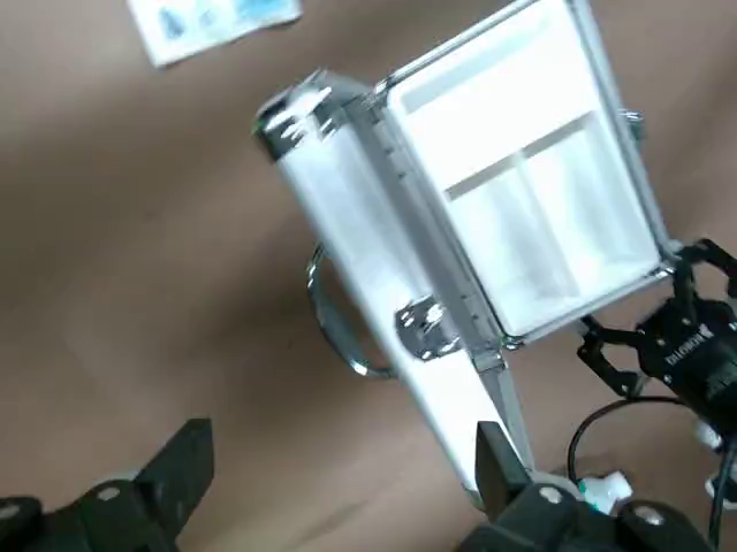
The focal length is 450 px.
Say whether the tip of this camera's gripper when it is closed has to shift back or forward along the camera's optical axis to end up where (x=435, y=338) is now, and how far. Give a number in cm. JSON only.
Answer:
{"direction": "forward", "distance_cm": 6.6}

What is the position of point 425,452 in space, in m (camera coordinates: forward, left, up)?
(0.557, -0.069, -0.213)

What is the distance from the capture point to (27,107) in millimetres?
434

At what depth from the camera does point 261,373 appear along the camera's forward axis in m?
0.52

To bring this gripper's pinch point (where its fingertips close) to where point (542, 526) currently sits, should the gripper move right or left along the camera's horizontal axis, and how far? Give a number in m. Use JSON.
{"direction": "right", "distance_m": 0.042}

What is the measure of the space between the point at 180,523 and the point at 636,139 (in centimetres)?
39.0

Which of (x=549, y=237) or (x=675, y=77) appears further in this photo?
(x=675, y=77)

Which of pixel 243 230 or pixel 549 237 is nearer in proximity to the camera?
pixel 549 237

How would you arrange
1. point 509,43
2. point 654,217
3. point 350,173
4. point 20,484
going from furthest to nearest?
point 20,484
point 654,217
point 509,43
point 350,173

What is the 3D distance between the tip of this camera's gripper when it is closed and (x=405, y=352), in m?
0.07

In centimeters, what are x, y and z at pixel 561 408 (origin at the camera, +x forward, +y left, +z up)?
(54.6, -23.5, -15.6)

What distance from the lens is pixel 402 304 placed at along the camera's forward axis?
21.7 centimetres

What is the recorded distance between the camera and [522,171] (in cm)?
36.6

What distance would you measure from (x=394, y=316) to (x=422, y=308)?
1.4cm

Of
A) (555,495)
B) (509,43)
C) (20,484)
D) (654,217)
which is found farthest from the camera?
(20,484)

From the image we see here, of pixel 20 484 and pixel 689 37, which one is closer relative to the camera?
pixel 689 37

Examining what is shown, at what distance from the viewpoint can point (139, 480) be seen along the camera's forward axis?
10.6 cm

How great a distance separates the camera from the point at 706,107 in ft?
1.48

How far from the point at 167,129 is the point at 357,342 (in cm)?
29.9

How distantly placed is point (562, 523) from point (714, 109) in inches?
20.88

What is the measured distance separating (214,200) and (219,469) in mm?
334

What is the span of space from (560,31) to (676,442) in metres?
0.52

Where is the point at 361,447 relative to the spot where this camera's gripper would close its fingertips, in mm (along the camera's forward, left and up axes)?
(396, 3, -155)

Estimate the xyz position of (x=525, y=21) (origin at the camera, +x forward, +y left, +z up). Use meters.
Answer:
(0.325, -0.114, 0.192)

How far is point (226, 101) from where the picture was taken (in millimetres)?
438

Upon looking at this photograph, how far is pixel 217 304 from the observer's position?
1.624 feet

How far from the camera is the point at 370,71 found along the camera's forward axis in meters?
0.43
